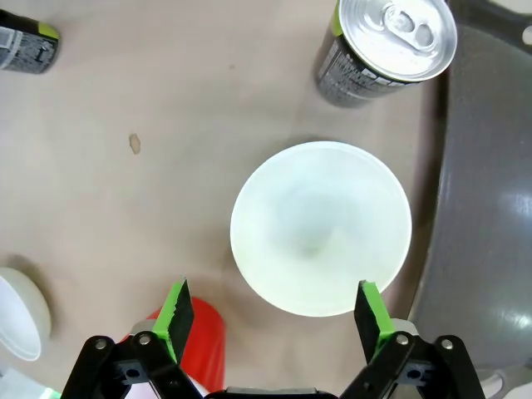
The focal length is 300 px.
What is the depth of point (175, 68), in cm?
21.3
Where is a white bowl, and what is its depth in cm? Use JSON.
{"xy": [321, 225], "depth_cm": 22.9}
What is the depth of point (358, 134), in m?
0.214
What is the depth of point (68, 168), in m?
0.236
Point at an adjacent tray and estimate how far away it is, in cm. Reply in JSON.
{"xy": [491, 183], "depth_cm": 20.7}
